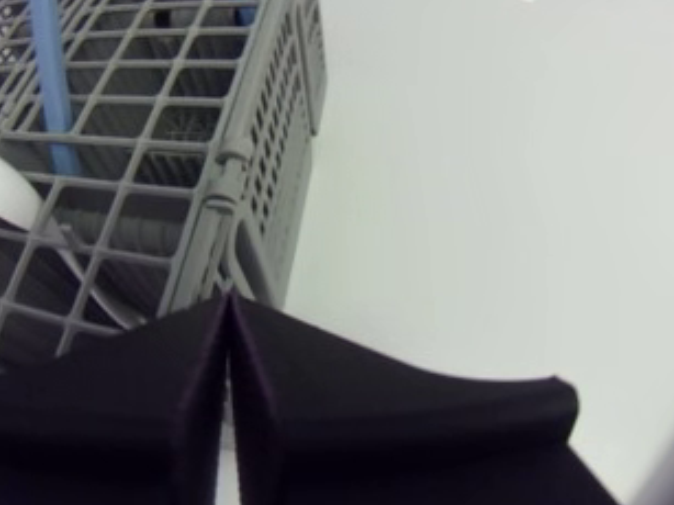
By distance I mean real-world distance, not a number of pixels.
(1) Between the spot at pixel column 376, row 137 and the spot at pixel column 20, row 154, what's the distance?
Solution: around 0.185m
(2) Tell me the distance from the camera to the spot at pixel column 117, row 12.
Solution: around 0.152m
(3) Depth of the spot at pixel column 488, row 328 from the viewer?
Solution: around 0.213m
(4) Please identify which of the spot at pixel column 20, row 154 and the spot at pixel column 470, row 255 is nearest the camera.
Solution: the spot at pixel column 20, row 154
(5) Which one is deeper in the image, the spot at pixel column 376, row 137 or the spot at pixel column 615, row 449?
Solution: the spot at pixel column 376, row 137
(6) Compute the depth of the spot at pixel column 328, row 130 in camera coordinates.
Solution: around 0.266m
